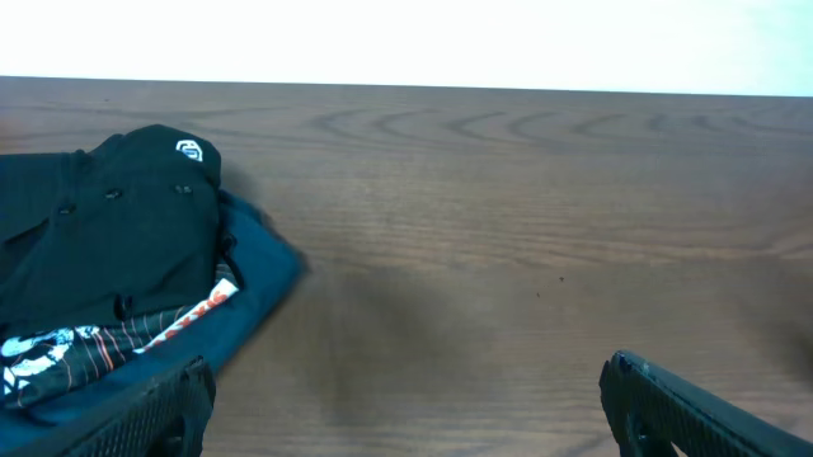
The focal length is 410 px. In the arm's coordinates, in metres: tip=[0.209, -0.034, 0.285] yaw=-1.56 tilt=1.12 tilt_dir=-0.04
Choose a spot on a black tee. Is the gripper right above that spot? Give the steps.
Black tee: pixel (114, 229)
Where the gripper would land: below the picture
Gap right in the picture ≈ -0.199 m
Gap up in the picture ≈ 0.151 m
Picture right, in the arm's axes = (cos(yaw), sin(yaw)) = (cos(-1.56), sin(-1.56)) = (0.011, -1.000)
Picture up, in the arm's axes = (-sin(yaw), cos(yaw)) = (1.000, 0.011)
Move = gap right × picture right + gap up × picture up = -0.199 × (0.011, -1.000) + 0.151 × (1.000, 0.011) = (0.149, 0.201) m
Target = tip + move = (0.209, -0.034) + (0.149, 0.201) = (0.358, 0.167) m
Distance to move = √(0.149² + 0.201²) = 0.250 m
Lined up (within 0.02 m)? 0.250 ≥ 0.02, so no
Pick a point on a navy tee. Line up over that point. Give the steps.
Navy tee: pixel (254, 274)
Where the gripper would land: below the picture
Gap right in the picture ≈ -0.110 m
Gap up in the picture ≈ 0.157 m
Picture right, in the arm's axes = (cos(yaw), sin(yaw)) = (cos(-1.56), sin(-1.56)) = (0.011, -1.000)
Picture up, in the arm's axes = (-sin(yaw), cos(yaw)) = (1.000, 0.011)
Move = gap right × picture right + gap up × picture up = -0.110 × (0.011, -1.000) + 0.157 × (1.000, 0.011) = (0.156, 0.112) m
Target = tip + move = (0.209, -0.034) + (0.156, 0.112) = (0.365, 0.078) m
Distance to move = √(0.156² + 0.112²) = 0.192 m
Already lined up (within 0.02 m)? 0.192 ≥ 0.02, so no
